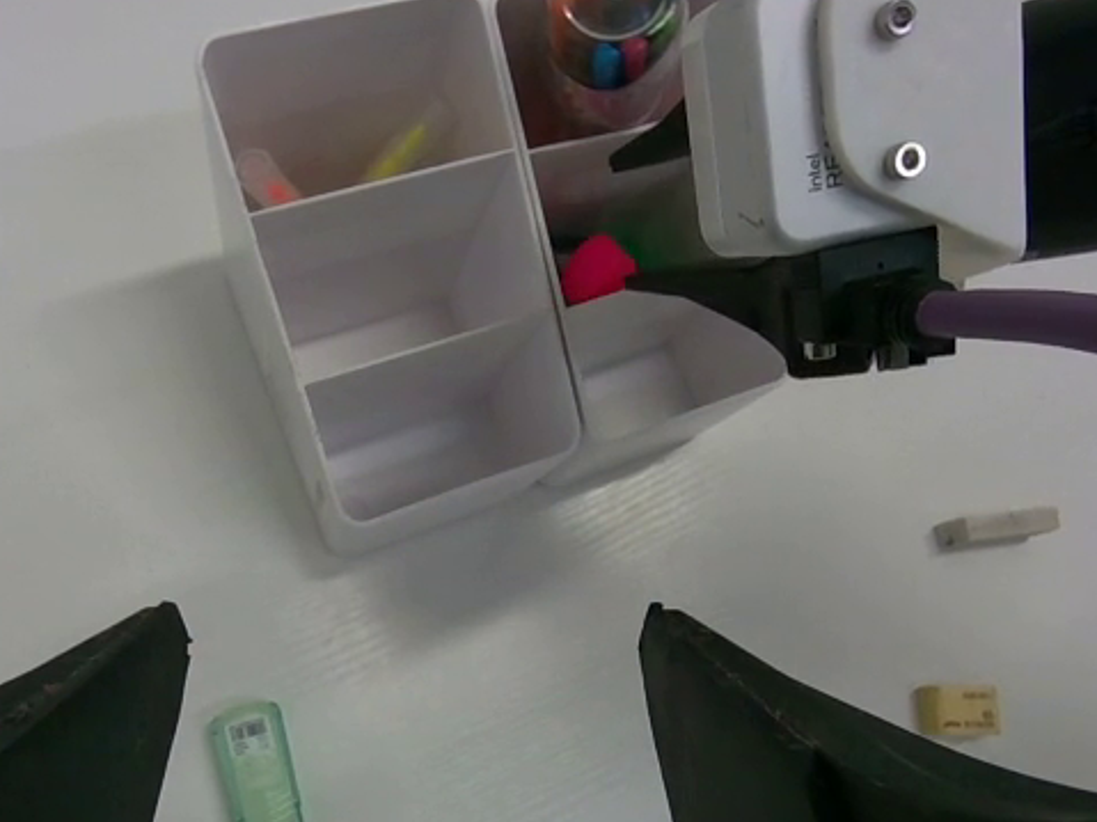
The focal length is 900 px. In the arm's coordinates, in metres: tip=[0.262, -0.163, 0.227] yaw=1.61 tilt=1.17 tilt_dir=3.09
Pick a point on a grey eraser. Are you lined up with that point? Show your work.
Grey eraser: at (963, 532)
Going straight down, the gripper lands at: (319, 721)
Gap right in the picture ≈ 0.300 m
Gap up in the picture ≈ 0.088 m
Picture right, in the arm's axes = (cos(yaw), sin(yaw)) = (cos(1.61), sin(1.61)) = (-0.039, 0.999)
Picture up, in the arm's axes = (-sin(yaw), cos(yaw)) = (-0.999, -0.039)
Move = gap right * picture right + gap up * picture up = 0.300 * (-0.039, 0.999) + 0.088 * (-0.999, -0.039) = (-0.100, 0.296) m
Target = tip + move = (0.262, -0.163) + (-0.100, 0.296) = (0.162, 0.133) m
Length of the move = sqrt((-0.100)^2 + 0.296^2) = 0.312 m
Lined up (within 0.02 m)? 0.312 >= 0.02, so no
